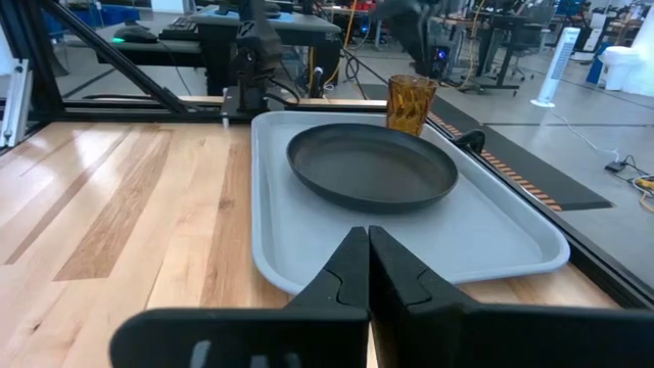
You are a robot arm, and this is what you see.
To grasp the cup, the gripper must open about 74 millimetres.
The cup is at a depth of 564 millimetres.
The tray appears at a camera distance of 370 millimetres.
